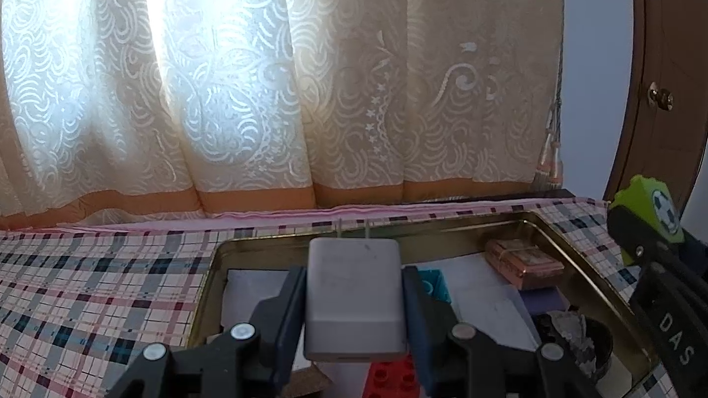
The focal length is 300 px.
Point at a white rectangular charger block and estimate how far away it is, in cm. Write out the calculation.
Position in the image: (355, 318)
Endpoints: (306, 299), (403, 299)
Apparent size = 403 - 306 = 97 px
Real size ~ 3.5 cm
Depth = focal length * real size / apparent size = 300 * 3.5 / 97 = 10.8 cm
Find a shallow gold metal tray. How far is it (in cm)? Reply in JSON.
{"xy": [459, 236], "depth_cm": 25.8}
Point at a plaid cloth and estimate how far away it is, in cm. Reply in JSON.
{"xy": [105, 278], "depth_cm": 22.9}
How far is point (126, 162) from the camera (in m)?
0.284
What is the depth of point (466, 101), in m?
0.306
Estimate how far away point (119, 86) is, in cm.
23.0
